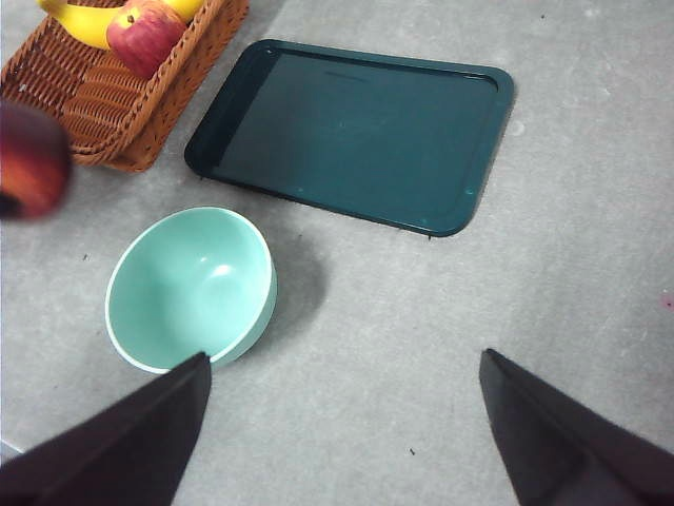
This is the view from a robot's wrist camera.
Q: What move in the plane perpendicular to the gripper's axis makes the tool tip face the dark tray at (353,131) head-on? [mm]
A: right: 7 mm, up: 20 mm
Q: What move in the plane perpendicular to the gripper's axis makes the tool tip face the plum head-on? [mm]
A: left: 148 mm, up: 32 mm
Q: Must the jaws be moved left so they line up with the bowl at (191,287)? (yes/no)
A: yes
